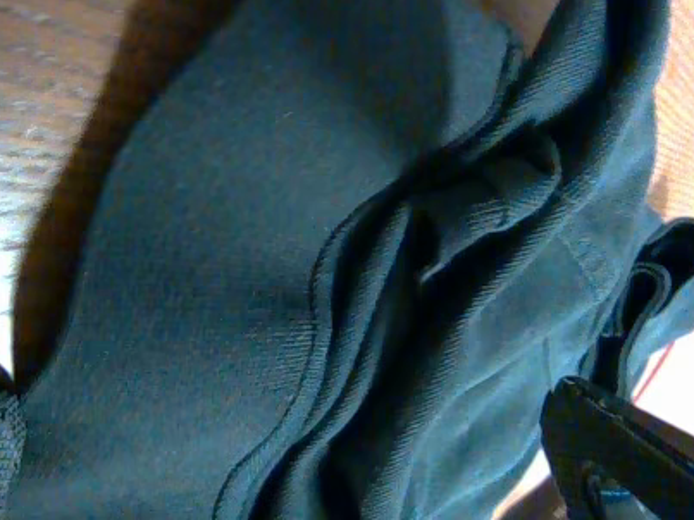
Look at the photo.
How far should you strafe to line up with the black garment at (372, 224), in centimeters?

right 2.1

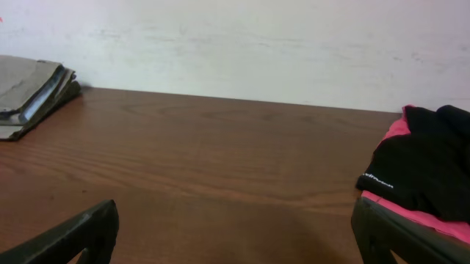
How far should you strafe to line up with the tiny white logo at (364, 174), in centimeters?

right 19.6

